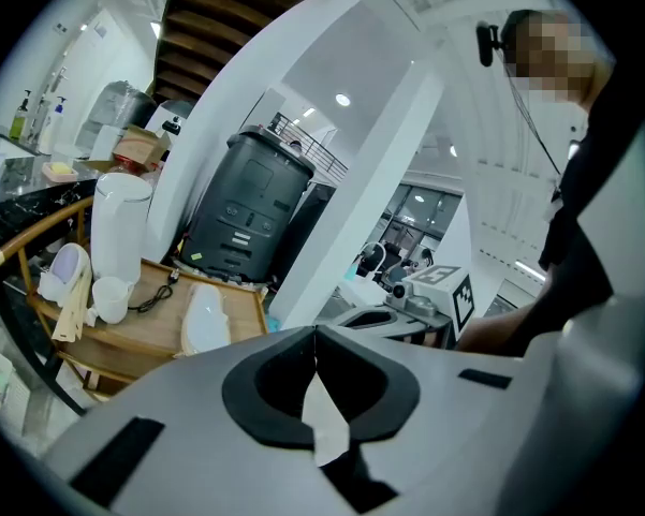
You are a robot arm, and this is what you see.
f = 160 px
[request] If you measured straight from point (317,132) to point (439,206) with a ruler, what would you get? In cm, please.
[reply] That's roughly 533.1 cm.
[request] If you measured from the camera, would point (431,285) or point (439,206) be closer?
[reply] Closer: point (431,285)
[request] depth of point (222,165)
In cm, please.
[reply] About 73.9 cm from the camera.
[request] depth from camera for point (238,252)
In cm, please.
[reply] Somewhere near 95.9 cm.
[request] From where this photo was taken, how far away is point (295,233)? In cm, please.
[reply] I'd say 134.2 cm.
[request] Can you tell how far point (317,132) is from the camera? In cm, please.
[reply] Approximately 505.3 cm.
[request] what is distance of point (252,193) to the camera
In cm, please.
[reply] I'd estimate 83.3 cm.
[request] Determine the distance from point (252,193) to point (295,233). In cm, please.
[reply] My estimate is 55.9 cm.
